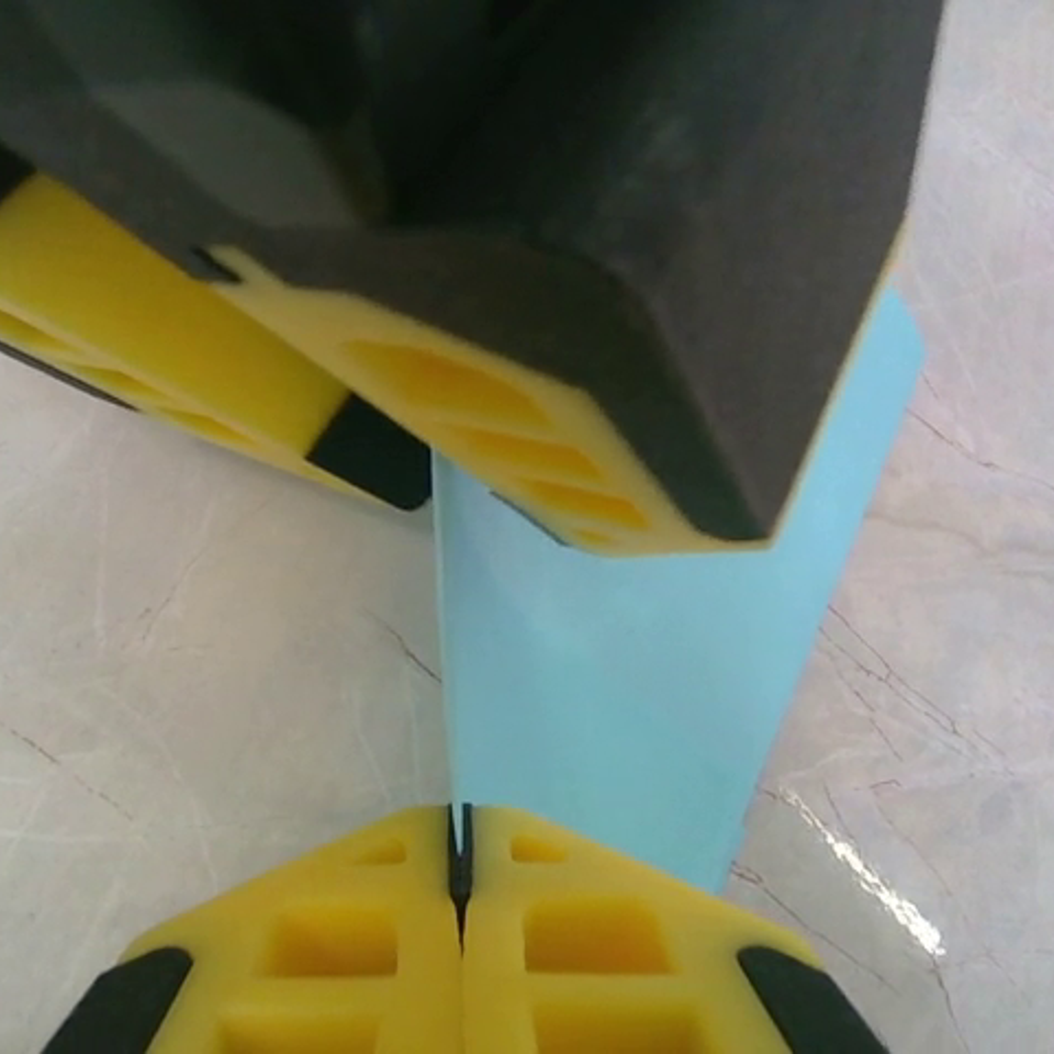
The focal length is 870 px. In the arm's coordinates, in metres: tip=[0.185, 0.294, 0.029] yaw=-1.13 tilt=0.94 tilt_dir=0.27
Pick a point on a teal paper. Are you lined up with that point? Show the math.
Teal paper: at (618, 690)
Spot straight below the gripper: (425, 873)
Error right in the image ≈ 0.029 m
Error up in the image ≈ 0.026 m
Image right, in the arm's axes = (cos(yaw), sin(yaw)) = (cos(-1.13), sin(-1.13)) = (0.427, -0.904)
Image up, in the arm's axes = (-sin(yaw), cos(yaw)) = (0.904, 0.427)
Move = error right × image right + error up × image up = 0.029 × (0.427, -0.904) + 0.026 × (0.904, 0.427) = (0.036, -0.015) m
Goal = tip + move = (0.185, 0.294) + (0.036, -0.015) = (0.221, 0.279) m
Distance to move = √(0.036² + (-0.015)²) = 0.039 m
Lined up (within 0.02 m)? 0.039 ≥ 0.02, so no
